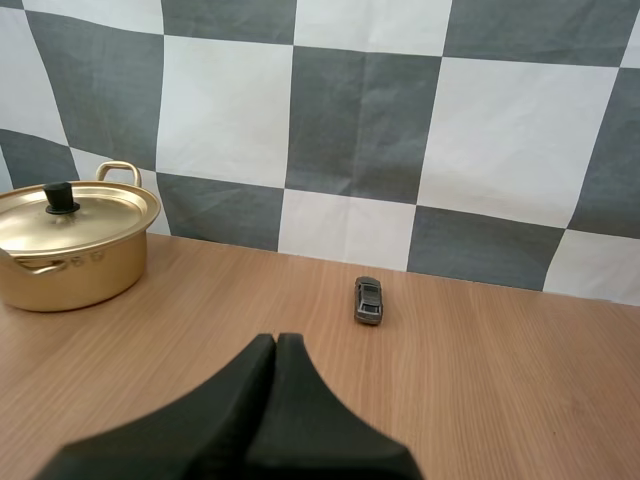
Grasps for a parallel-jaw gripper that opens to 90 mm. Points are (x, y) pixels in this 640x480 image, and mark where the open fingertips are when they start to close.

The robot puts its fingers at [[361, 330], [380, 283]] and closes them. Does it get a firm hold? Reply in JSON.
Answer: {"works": true}

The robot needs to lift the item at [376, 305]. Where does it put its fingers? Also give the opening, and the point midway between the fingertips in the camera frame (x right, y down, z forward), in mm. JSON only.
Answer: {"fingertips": [[343, 301], [390, 306]], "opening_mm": 47, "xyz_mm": [45, 60, 389]}

